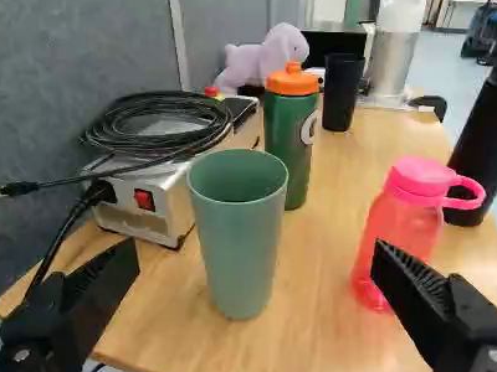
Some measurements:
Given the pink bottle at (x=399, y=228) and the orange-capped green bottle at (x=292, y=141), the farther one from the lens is the orange-capped green bottle.
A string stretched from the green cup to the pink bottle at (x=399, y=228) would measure 15 centimeters.
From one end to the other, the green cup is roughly 18 centimeters.
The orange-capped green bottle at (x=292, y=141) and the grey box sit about 17 centimeters from each other.
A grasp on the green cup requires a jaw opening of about 7 centimeters.
